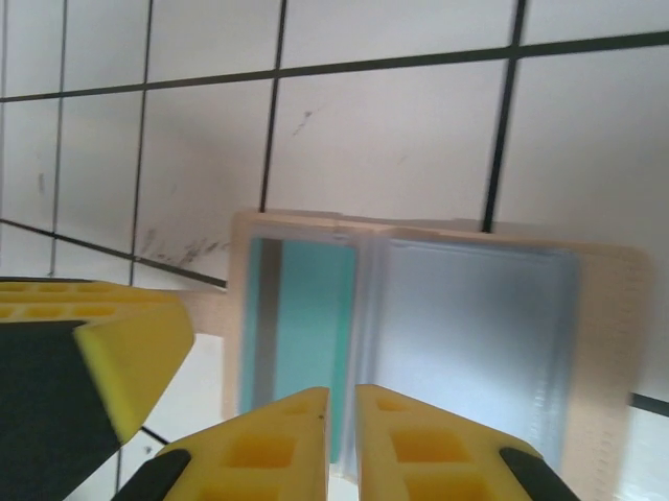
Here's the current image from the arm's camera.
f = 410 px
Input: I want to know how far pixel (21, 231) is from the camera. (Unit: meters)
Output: 0.327
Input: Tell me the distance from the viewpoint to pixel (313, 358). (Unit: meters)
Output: 0.168
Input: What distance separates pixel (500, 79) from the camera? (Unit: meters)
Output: 0.133
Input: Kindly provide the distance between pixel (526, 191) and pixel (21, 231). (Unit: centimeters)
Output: 36.8
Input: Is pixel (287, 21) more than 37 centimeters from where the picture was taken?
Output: No.
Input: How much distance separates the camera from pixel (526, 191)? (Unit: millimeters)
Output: 129
